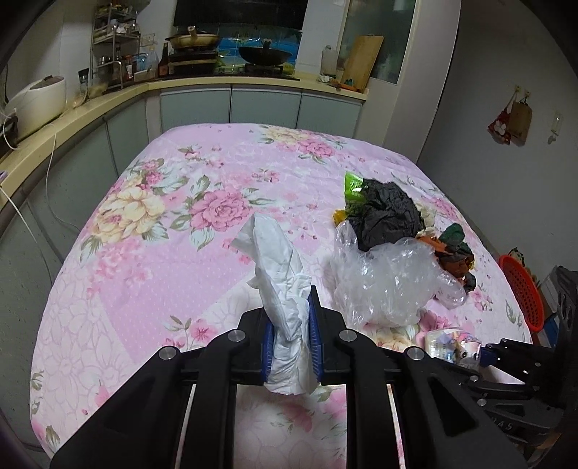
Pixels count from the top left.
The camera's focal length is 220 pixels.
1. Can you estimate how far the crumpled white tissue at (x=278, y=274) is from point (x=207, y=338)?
10 centimeters
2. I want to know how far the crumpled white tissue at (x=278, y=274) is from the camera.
10 centimeters
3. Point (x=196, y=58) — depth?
79 centimeters
